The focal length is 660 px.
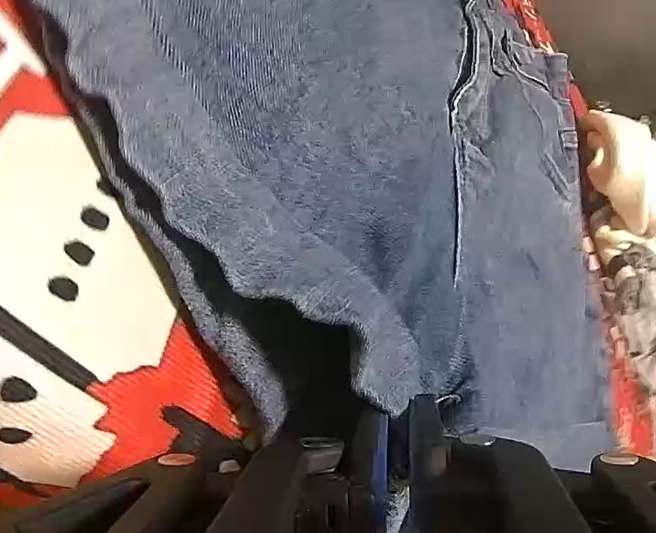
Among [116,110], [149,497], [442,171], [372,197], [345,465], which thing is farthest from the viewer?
[442,171]

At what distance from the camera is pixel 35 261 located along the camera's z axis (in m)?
0.125

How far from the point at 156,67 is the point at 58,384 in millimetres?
77

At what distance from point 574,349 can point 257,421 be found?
27.9 cm

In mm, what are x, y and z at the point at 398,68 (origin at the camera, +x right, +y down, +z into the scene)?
(28, -82, 261)

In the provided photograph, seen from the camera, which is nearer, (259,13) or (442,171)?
(259,13)

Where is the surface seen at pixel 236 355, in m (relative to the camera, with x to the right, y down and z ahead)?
(-0.023, 0.022, 0.158)

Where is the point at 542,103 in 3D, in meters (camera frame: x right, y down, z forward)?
(0.156, -0.120, 0.449)

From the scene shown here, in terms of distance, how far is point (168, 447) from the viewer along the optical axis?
14.5 cm

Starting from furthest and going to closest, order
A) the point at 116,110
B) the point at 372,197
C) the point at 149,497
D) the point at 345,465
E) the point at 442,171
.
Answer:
the point at 442,171 > the point at 372,197 > the point at 116,110 > the point at 345,465 > the point at 149,497

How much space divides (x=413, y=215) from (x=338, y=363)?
3.42 inches

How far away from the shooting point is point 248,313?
0.529 feet

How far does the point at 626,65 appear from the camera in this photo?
1.600 m

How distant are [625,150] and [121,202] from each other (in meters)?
0.490

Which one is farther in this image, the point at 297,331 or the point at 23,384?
the point at 297,331

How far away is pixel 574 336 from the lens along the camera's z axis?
39.2cm

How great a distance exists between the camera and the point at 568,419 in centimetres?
35.9

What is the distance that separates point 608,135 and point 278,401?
1.584 feet

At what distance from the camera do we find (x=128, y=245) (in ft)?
0.483

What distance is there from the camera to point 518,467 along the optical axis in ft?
0.323

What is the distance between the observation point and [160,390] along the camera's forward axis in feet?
0.479

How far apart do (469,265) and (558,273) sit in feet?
0.462

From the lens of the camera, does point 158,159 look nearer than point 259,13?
Yes
